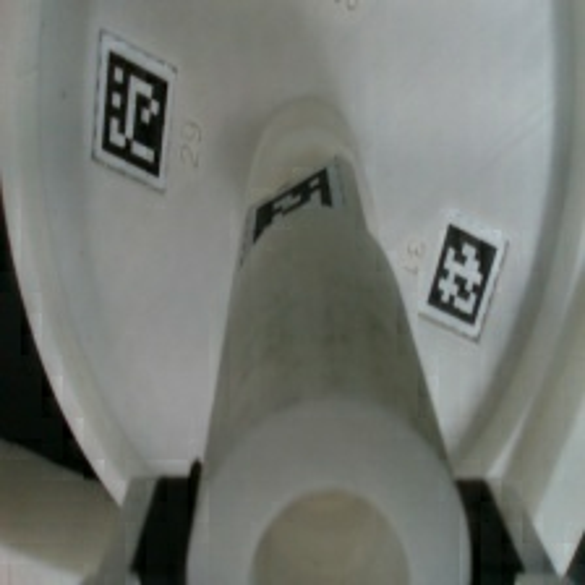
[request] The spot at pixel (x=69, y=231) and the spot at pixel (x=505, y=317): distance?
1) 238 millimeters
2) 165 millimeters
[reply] 2
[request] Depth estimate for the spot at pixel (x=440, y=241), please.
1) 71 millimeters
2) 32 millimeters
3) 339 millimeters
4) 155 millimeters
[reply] 4
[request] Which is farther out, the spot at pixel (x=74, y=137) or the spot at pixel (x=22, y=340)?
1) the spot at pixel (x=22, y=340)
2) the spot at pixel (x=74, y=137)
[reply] 1
